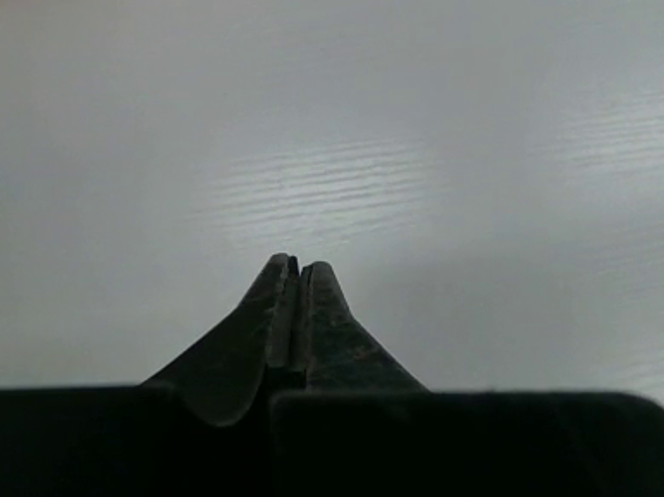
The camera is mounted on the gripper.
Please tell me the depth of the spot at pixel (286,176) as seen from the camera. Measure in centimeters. I'd estimate 32.5cm.
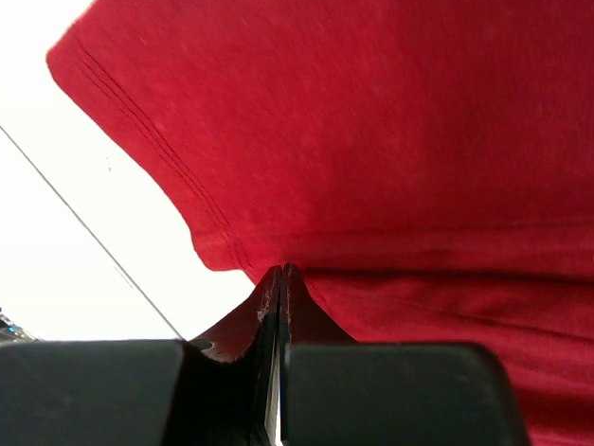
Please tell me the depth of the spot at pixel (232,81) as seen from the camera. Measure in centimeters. I'd estimate 12.0cm.
